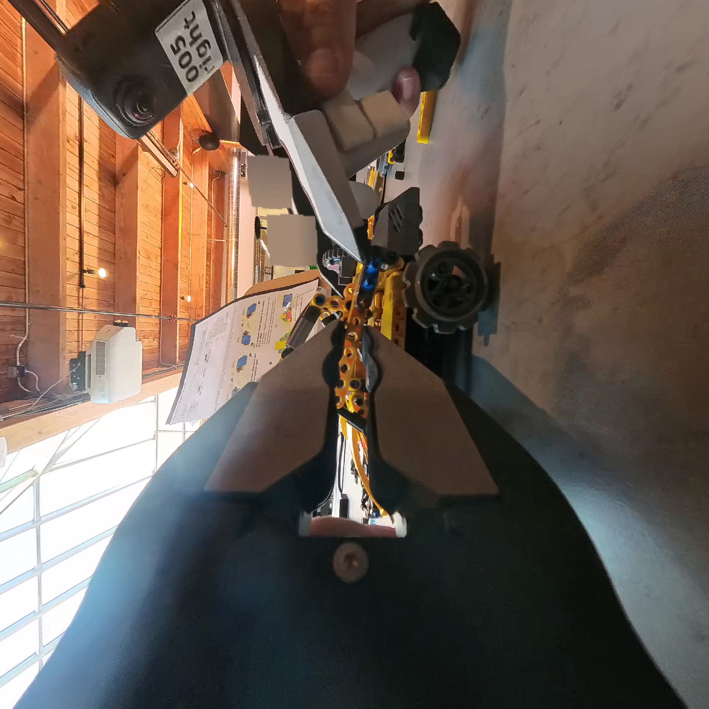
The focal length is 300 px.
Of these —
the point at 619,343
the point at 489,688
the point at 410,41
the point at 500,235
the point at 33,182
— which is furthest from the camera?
the point at 33,182

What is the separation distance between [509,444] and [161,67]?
0.788 ft

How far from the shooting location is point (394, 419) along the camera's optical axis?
0.082m

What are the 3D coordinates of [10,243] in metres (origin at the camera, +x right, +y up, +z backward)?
(-3.080, 0.995, -2.667)

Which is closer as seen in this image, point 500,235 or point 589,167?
point 589,167

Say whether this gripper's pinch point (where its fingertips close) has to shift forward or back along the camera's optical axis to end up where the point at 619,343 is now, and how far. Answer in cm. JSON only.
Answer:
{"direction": "back", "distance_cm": 7.6}

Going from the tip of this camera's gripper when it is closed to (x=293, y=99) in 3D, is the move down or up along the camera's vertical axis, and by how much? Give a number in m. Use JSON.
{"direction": "up", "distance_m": 0.090}

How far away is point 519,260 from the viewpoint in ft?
0.382

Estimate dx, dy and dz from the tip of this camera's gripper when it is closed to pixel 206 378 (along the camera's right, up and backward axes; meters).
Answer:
(-0.348, -0.072, -0.547)

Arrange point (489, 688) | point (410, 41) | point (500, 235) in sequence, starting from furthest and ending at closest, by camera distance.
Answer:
1. point (410, 41)
2. point (500, 235)
3. point (489, 688)

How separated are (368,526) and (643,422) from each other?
86 mm

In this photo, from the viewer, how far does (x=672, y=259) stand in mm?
66

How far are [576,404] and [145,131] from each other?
0.256 metres

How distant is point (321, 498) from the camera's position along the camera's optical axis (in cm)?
7.8

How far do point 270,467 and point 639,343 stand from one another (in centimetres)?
9.2

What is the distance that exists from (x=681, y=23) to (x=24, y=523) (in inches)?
300.40

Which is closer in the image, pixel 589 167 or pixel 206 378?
pixel 589 167

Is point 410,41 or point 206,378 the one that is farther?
point 206,378

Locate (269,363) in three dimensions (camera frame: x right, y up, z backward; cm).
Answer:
(-17.7, -1.8, -61.5)

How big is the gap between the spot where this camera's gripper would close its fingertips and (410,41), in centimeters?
15.9

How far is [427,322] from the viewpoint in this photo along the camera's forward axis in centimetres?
13.3

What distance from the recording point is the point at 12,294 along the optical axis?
2.726 m

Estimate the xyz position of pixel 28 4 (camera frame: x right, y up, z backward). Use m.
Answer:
(-2.468, 2.650, -2.253)

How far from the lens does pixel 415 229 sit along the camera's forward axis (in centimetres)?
16.5

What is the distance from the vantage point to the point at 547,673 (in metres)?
0.039

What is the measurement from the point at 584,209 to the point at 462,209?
0.086 metres

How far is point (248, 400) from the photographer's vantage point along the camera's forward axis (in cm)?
8.8
